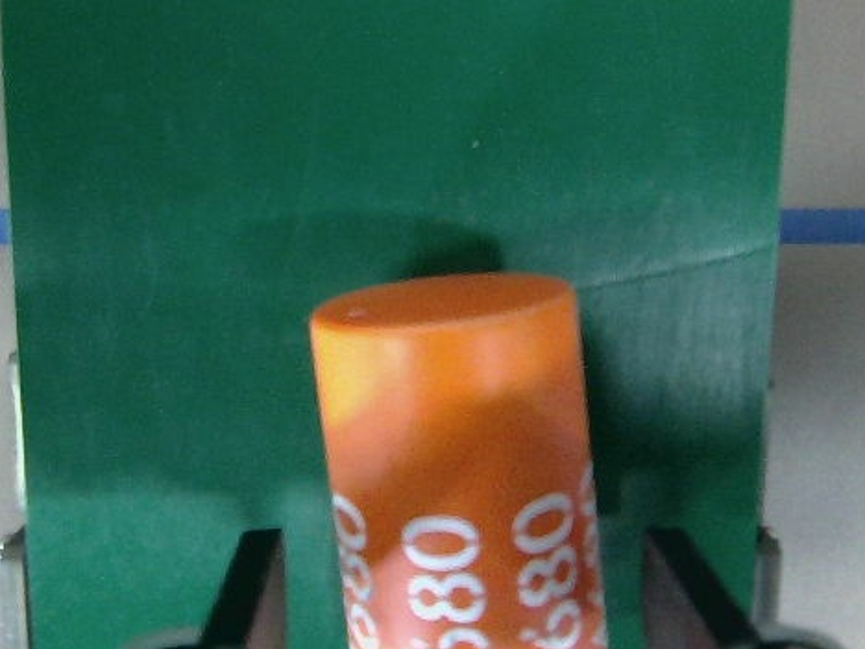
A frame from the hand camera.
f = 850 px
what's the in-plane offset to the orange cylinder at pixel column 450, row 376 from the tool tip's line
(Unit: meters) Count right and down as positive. [-0.005, -0.043]
